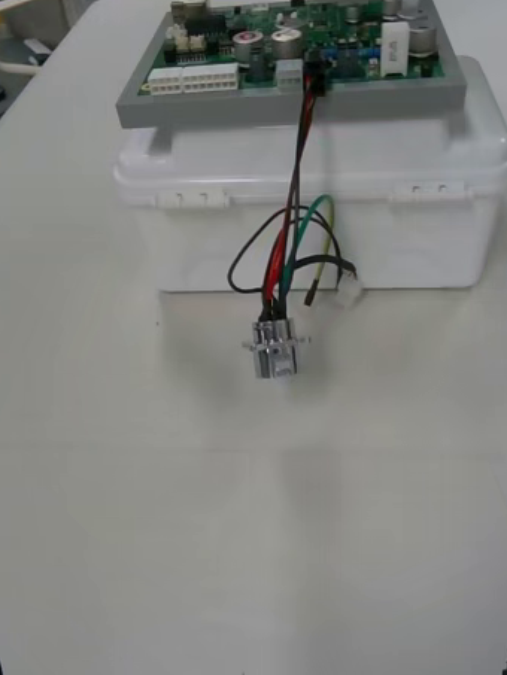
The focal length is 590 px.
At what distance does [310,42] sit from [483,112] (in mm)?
115

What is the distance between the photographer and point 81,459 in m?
0.35

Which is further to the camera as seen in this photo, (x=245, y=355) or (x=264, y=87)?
(x=245, y=355)

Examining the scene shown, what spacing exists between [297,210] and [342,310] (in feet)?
0.32

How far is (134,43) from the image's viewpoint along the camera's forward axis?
843mm

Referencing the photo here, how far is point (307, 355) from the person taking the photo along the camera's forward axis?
0.39 meters

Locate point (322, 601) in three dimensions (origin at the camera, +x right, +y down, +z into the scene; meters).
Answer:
(0.033, 0.127, 0.275)

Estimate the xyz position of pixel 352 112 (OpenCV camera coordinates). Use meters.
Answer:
(0.054, -0.123, 0.320)

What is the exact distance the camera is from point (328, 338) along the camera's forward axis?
1.305 feet

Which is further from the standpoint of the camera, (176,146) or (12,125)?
(12,125)

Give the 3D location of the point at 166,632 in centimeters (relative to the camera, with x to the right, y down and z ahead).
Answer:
(-4.1, 14.1, 27.3)

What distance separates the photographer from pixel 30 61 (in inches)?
52.34

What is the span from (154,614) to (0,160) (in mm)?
530

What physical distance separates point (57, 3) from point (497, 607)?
4.526 feet

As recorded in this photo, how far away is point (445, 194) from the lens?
0.34 meters

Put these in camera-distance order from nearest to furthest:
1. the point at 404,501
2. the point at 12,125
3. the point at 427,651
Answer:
the point at 427,651
the point at 404,501
the point at 12,125

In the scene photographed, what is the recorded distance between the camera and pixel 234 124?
33.2 centimetres

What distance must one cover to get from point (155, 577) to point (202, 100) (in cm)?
25.6

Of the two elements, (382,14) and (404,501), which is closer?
(404,501)

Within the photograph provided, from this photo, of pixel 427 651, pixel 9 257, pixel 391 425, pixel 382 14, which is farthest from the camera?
pixel 9 257

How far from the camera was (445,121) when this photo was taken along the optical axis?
326 millimetres

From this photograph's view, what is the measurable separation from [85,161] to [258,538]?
1.495 feet

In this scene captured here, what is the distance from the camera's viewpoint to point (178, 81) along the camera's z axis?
333mm
